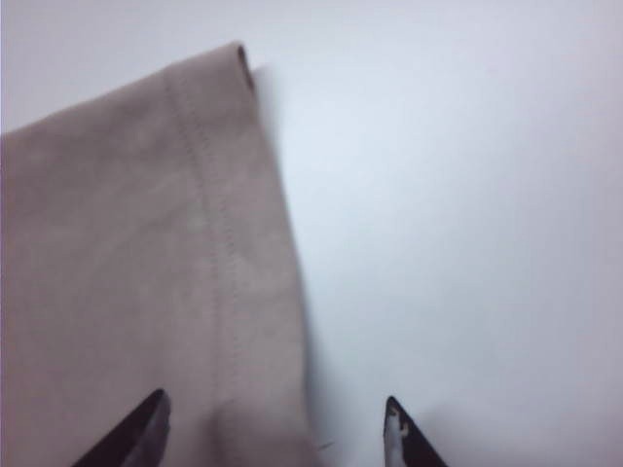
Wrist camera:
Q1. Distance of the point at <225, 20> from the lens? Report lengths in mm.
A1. 153 millimetres

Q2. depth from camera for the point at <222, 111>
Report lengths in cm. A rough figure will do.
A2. 14 centimetres

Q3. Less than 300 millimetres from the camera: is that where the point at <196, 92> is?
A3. yes

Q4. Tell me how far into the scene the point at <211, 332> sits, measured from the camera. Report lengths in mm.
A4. 136 millimetres

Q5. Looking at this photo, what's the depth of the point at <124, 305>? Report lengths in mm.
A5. 148 millimetres

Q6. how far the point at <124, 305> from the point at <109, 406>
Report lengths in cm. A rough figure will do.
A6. 3 centimetres

